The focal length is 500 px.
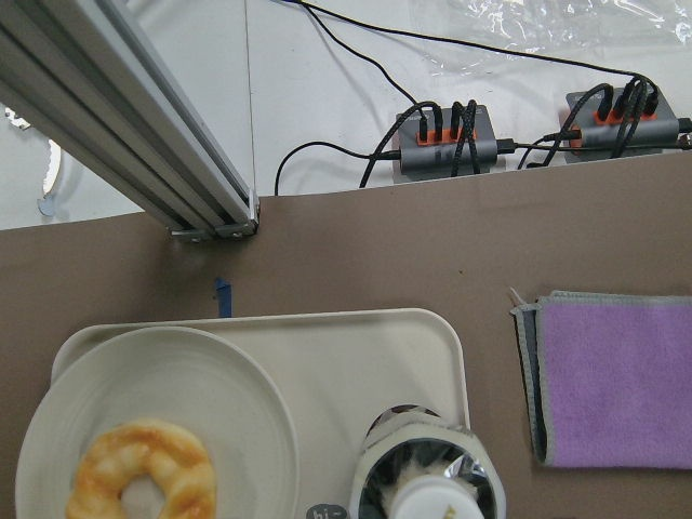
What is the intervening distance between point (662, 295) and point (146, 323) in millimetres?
391

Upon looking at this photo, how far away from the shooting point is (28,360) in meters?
0.39

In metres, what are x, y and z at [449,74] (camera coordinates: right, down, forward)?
(0.112, -0.203, 0.551)

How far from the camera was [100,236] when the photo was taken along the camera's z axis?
1.359 ft

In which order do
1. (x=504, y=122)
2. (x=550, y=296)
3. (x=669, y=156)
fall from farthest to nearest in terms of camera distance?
(x=504, y=122) → (x=669, y=156) → (x=550, y=296)

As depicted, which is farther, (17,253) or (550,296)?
(17,253)

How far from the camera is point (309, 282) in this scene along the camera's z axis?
1.285ft

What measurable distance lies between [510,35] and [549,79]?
0.07m

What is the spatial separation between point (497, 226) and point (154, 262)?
0.28 metres

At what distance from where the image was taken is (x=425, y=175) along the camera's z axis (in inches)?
19.93

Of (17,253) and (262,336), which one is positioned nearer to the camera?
(262,336)

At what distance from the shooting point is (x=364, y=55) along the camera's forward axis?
0.56 metres

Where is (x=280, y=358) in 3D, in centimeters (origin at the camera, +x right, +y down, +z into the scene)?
(-5.0, 7.6, 37.7)

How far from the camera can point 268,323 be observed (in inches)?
15.06

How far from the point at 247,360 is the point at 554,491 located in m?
0.23

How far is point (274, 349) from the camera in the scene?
37.9 cm

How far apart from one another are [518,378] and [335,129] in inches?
12.62

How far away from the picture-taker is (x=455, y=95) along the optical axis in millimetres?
543

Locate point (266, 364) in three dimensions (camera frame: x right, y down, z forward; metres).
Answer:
(-0.061, 0.081, 0.376)

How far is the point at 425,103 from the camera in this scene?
0.45 meters

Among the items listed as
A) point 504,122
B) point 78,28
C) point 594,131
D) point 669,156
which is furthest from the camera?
point 504,122

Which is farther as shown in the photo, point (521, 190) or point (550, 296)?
point (521, 190)

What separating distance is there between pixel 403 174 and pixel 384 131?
6.4cm
